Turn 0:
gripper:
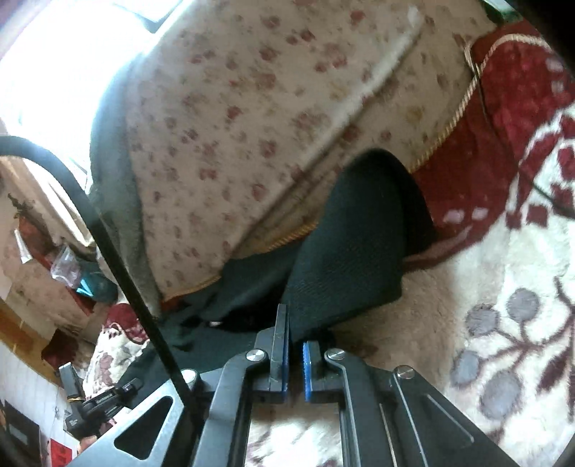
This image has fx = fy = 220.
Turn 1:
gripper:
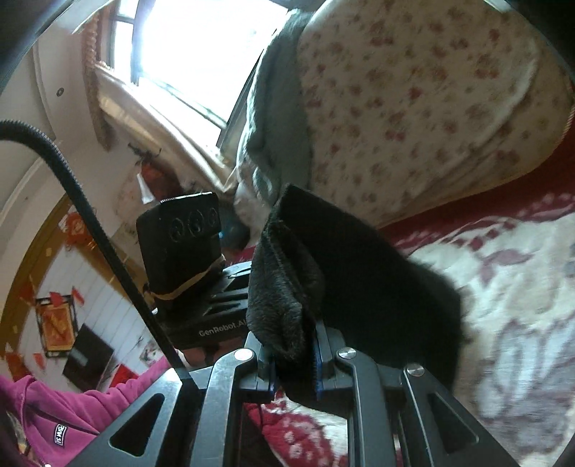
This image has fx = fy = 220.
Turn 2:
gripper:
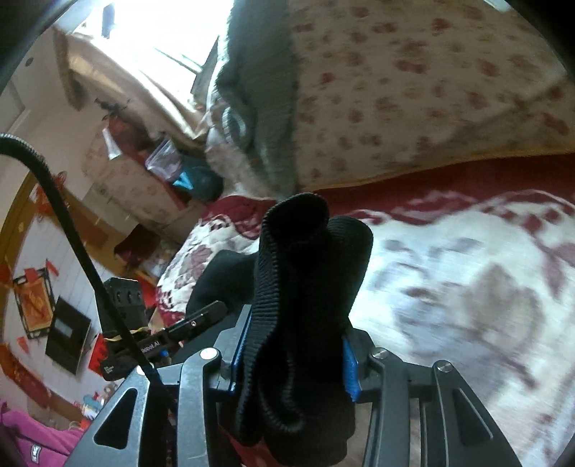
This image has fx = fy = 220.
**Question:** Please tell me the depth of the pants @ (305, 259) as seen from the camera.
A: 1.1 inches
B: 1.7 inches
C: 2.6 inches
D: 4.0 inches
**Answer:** D: 4.0 inches

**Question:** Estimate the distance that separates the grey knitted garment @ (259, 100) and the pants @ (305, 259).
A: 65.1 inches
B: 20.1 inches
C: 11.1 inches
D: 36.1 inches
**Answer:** B: 20.1 inches

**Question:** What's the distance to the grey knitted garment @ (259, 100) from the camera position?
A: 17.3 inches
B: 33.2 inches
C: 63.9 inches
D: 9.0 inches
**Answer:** A: 17.3 inches

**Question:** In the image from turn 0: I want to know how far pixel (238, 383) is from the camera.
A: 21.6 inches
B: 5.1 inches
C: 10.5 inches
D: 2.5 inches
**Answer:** D: 2.5 inches

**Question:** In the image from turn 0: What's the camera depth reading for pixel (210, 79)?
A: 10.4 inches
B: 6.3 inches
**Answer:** A: 10.4 inches

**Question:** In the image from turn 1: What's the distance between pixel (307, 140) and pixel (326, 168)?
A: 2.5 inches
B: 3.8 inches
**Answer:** B: 3.8 inches

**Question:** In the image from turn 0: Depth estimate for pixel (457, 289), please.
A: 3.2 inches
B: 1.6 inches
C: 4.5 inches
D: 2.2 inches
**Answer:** C: 4.5 inches

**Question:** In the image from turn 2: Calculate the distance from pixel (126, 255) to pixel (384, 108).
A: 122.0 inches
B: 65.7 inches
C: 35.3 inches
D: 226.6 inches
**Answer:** B: 65.7 inches

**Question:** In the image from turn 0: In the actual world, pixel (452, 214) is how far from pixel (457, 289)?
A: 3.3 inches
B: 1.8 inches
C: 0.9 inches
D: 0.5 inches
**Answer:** A: 3.3 inches

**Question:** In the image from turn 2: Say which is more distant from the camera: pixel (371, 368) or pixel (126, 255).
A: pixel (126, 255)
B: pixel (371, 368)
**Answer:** A: pixel (126, 255)

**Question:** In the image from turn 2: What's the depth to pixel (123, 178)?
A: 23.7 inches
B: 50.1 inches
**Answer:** B: 50.1 inches

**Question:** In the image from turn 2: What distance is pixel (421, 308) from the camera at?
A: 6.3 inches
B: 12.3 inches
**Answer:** A: 6.3 inches

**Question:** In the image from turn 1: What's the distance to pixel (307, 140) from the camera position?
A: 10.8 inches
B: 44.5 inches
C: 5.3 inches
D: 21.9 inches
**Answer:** D: 21.9 inches

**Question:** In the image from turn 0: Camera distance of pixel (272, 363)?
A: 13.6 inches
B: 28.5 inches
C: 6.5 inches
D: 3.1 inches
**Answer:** D: 3.1 inches

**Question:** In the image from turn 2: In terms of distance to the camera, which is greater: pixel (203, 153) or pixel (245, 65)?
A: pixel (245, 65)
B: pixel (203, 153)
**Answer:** B: pixel (203, 153)

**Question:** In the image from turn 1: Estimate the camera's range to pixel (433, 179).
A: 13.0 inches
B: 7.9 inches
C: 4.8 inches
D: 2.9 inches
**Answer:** A: 13.0 inches

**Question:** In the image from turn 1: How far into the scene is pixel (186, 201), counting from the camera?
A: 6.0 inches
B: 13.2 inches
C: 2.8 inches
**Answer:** A: 6.0 inches

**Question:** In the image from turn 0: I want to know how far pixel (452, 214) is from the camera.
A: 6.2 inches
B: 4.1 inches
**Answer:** A: 6.2 inches

